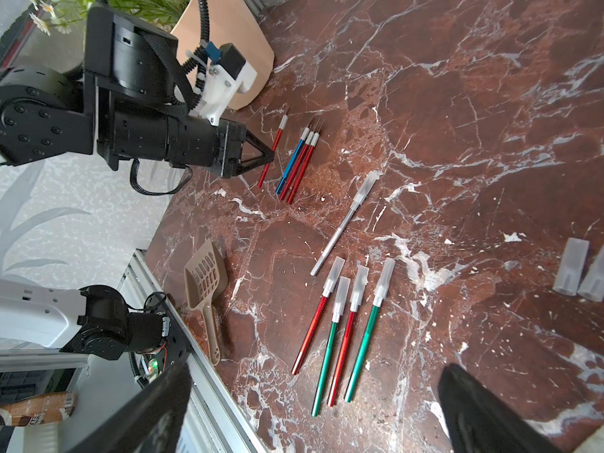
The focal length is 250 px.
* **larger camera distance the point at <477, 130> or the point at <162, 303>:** the point at <162, 303>
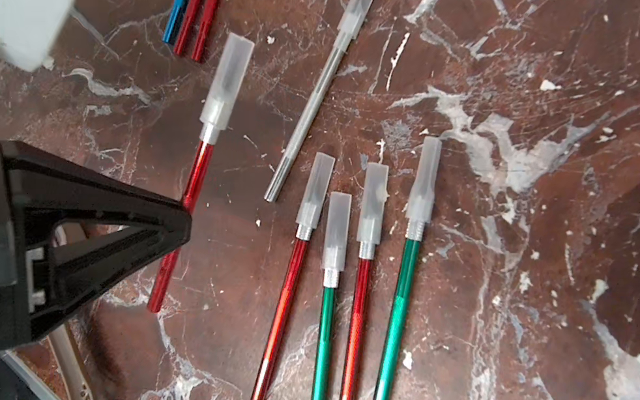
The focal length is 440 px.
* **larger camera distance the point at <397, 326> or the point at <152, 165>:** the point at <152, 165>
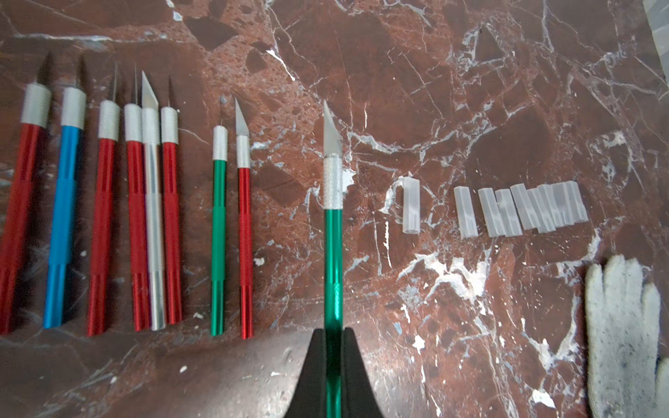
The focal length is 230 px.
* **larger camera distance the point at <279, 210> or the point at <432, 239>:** the point at <432, 239>
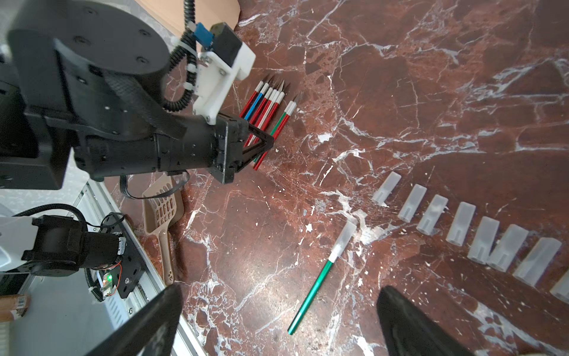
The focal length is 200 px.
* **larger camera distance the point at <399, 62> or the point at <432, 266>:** the point at <399, 62>
